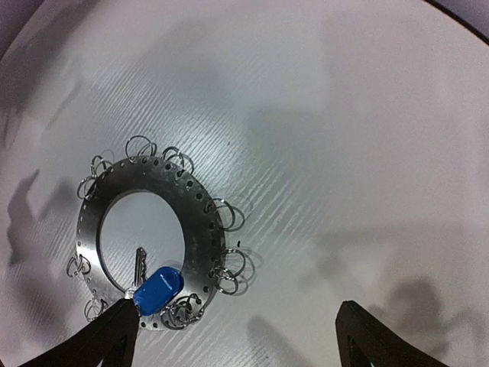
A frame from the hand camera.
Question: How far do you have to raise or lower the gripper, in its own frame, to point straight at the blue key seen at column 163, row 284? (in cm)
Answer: Move 5.2 centimeters down.

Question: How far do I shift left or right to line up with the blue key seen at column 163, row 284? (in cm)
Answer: That's 5.3 centimeters to the left.

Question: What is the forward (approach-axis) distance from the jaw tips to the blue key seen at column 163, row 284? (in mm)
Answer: 62 millimeters in the pointing direction.

